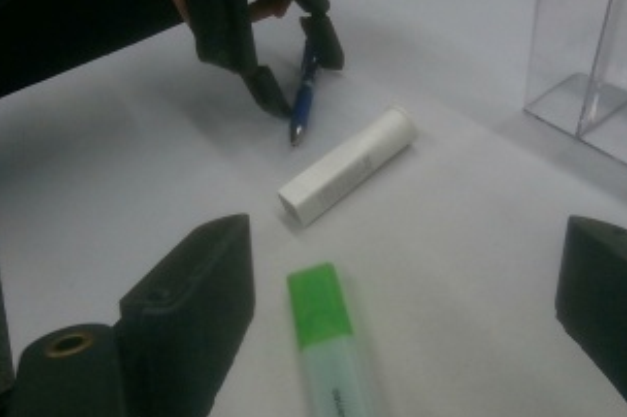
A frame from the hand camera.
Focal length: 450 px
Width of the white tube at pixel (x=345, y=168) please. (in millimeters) ~25 mm.
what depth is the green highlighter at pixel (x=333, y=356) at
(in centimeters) ~18.3 cm.
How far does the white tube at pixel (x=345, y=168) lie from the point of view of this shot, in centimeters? ~25.0 cm.
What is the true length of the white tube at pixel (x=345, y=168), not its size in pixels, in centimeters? ~9.1 cm.
